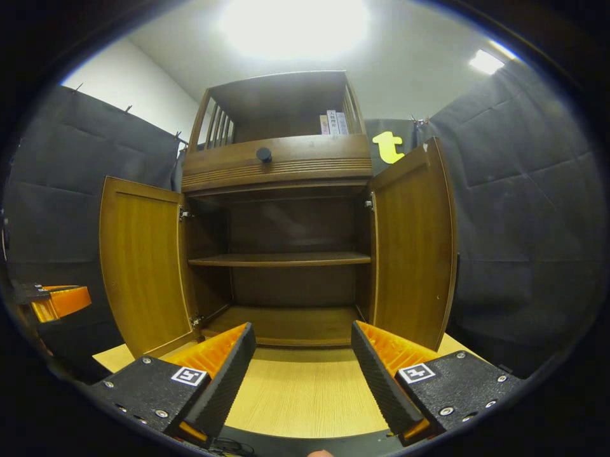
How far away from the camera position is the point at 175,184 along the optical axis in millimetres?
1280

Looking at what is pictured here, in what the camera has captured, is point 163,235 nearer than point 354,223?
Yes

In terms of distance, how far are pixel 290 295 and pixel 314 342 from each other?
37.9 centimetres

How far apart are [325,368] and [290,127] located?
119.7 cm

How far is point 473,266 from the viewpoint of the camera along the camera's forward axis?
744 millimetres

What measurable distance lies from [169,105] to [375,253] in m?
2.321

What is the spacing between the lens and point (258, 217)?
2.925ft

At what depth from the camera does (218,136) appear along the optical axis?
2.748 feet

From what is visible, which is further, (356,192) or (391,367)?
(356,192)

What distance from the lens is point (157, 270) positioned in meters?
0.429

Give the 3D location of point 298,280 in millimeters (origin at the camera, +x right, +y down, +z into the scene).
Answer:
(-30, 270, 899)

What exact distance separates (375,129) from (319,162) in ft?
4.276

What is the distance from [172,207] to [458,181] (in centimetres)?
133.7

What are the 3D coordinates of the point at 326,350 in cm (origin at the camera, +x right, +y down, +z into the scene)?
(8.2, 50.0, 61.7)

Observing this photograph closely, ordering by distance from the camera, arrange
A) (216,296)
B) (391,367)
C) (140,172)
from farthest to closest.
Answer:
(140,172), (216,296), (391,367)

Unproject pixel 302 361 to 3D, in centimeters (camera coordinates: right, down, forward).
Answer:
(-0.5, 50.4, 54.8)

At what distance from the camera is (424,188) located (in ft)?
0.962

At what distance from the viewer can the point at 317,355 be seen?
58.0 cm

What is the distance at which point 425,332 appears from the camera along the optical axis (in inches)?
10.21

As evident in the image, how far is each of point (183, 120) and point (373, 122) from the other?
1902 mm

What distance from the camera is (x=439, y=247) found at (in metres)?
0.258

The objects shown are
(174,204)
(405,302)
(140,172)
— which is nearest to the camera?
(405,302)
